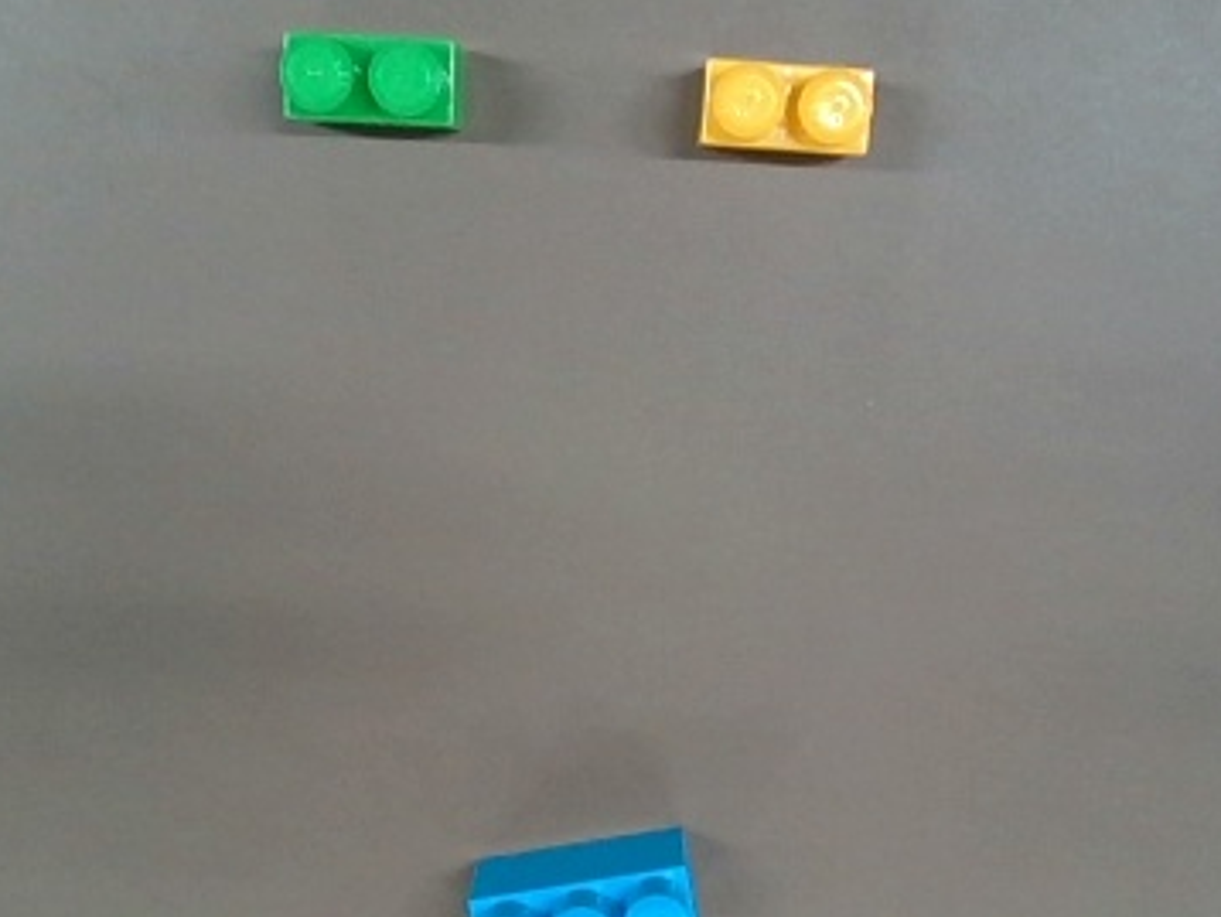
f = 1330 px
If the green brick seen at [342, 76] gets towed away from the middle of the image, which side goes last, right or left?
Answer:
right
Rotate this picture by 180°. Which side is the green brick seen at [342, 76] on relative to the block seen at [578, 901], left or right?
Answer:
right
